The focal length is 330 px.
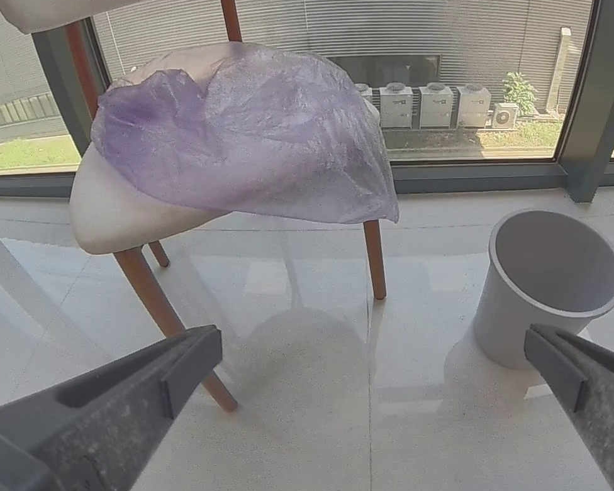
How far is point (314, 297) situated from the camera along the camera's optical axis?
716 mm

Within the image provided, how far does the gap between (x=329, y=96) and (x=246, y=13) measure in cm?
55.2

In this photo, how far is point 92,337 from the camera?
2.320ft

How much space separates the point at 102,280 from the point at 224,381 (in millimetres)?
452

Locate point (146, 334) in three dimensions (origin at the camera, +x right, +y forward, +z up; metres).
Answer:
(-0.350, 0.702, -0.203)

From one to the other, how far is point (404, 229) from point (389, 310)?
24.4 cm

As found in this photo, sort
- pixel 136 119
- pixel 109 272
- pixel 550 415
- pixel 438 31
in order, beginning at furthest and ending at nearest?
pixel 109 272, pixel 438 31, pixel 550 415, pixel 136 119

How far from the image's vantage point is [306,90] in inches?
15.22

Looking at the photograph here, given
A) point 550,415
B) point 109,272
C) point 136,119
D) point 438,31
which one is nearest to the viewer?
point 136,119

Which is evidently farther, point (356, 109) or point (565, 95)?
point (565, 95)

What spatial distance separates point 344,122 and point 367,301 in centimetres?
44.5

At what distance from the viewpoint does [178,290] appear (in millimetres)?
781

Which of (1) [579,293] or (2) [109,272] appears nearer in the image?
(1) [579,293]

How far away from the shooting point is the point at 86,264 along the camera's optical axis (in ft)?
2.83

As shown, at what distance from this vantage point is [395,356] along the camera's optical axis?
60.1cm

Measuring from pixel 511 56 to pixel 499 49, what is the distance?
0.134 feet

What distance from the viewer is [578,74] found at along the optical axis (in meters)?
0.61

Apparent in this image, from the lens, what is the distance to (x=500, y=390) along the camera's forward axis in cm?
51.3

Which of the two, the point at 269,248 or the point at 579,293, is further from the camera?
the point at 269,248

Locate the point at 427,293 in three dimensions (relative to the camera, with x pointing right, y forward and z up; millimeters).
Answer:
(253, 677, -110)

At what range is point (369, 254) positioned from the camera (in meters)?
0.59

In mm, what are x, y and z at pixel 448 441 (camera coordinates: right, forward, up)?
(216, 482, -333)

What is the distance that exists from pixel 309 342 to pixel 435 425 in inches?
10.78
